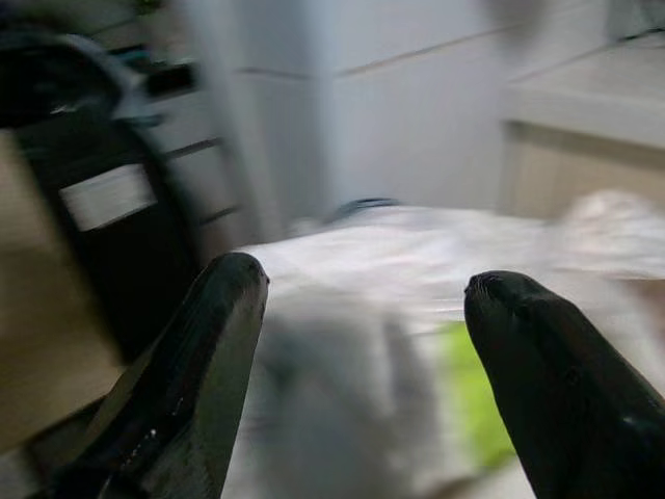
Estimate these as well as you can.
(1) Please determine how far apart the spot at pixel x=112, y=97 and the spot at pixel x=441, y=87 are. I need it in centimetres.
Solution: Around 31.2 cm.
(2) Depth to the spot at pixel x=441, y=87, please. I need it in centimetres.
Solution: Around 35.3 cm.
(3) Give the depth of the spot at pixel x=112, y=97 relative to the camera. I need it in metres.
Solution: Around 0.411 m.
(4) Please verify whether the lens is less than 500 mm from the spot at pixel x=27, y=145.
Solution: Yes.
